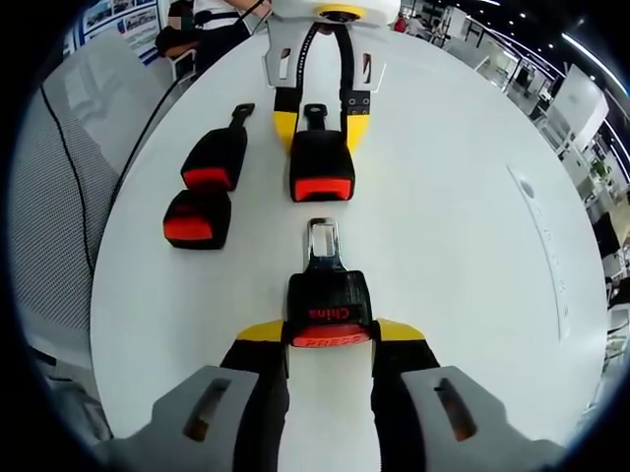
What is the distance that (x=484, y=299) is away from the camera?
14.1cm

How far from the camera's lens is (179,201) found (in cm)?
13.2

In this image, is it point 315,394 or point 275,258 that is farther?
point 275,258

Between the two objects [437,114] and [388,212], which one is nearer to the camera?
[388,212]

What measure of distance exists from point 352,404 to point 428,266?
0.12 m

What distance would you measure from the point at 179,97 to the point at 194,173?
0.29 metres

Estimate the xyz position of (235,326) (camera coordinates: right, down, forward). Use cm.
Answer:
(-5.8, 6.3, 12.3)

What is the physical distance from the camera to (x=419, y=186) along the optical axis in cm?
19.0

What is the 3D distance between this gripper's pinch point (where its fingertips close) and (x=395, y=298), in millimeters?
54

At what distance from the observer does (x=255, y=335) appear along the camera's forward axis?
0.282 feet

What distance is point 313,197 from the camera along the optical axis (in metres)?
0.16

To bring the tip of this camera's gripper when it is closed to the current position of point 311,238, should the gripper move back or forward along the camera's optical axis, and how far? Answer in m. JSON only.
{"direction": "forward", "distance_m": 0.024}

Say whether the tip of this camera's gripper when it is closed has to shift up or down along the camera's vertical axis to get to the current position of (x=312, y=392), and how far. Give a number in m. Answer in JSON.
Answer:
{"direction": "down", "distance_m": 0.042}

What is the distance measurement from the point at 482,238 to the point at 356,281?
154 mm

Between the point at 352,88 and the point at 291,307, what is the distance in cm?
17.4

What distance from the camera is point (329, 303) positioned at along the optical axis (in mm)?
118

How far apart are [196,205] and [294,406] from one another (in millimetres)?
157

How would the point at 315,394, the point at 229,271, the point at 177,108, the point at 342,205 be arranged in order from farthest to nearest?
the point at 177,108 > the point at 342,205 > the point at 229,271 > the point at 315,394

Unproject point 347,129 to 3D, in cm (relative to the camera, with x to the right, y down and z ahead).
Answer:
(2.4, -9.4, 17.0)

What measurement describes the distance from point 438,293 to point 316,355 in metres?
0.10

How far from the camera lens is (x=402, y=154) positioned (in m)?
0.21

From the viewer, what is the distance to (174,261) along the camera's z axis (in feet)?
0.46

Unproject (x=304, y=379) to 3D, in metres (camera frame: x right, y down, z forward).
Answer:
(-0.011, 0.094, 0.111)

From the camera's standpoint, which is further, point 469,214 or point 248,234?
point 469,214

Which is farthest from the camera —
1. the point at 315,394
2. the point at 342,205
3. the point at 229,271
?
the point at 342,205

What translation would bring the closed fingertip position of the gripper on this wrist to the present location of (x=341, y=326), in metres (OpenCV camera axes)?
(0.007, -0.008, -0.014)

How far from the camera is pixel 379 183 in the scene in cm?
18.7
